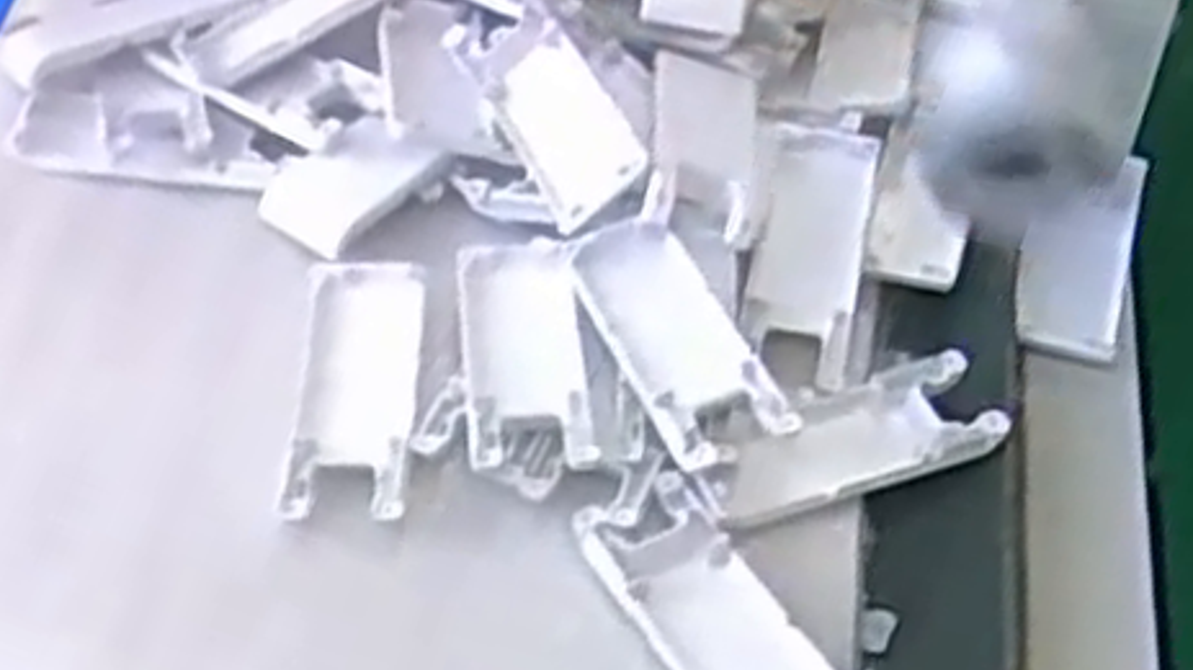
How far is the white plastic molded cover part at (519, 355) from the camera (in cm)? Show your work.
Edges: (539, 238), (568, 468)
Real size ≈ 7.7 cm
Size in the image = sqrt((568 - 539)^2 + (468 - 238)^2) = 232 px
Focal length ≈ 1800 px
Depth = focal length * real size / size in the image = 1800 * 7.7 / 232 = 59.7 cm
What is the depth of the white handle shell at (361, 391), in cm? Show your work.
Edges: (407, 262), (373, 519)
Real size ≈ 8.5 cm
Size in the image = sqrt((407 - 373)^2 + (519 - 262)^2) = 259 px
Depth = focal length * real size / size in the image = 1800 * 8.5 / 259 = 59.1 cm
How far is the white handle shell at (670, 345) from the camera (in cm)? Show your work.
Edges: (578, 241), (715, 461)
Real size ≈ 8.6 cm
Size in the image = sqrt((715 - 578)^2 + (461 - 241)^2) = 259 px
Depth = focal length * real size / size in the image = 1800 * 8.6 / 259 = 59.8 cm
